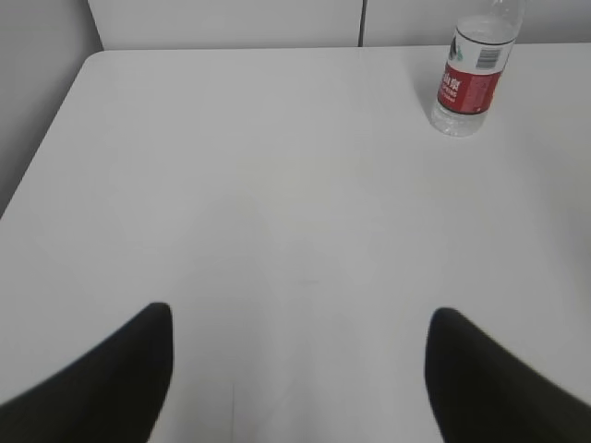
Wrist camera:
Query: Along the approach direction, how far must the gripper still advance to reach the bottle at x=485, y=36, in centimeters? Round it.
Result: about 39 centimeters
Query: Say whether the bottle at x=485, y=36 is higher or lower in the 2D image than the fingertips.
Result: higher
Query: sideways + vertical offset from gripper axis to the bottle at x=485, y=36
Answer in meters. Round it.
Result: 0.18 meters to the right and 0.07 meters up
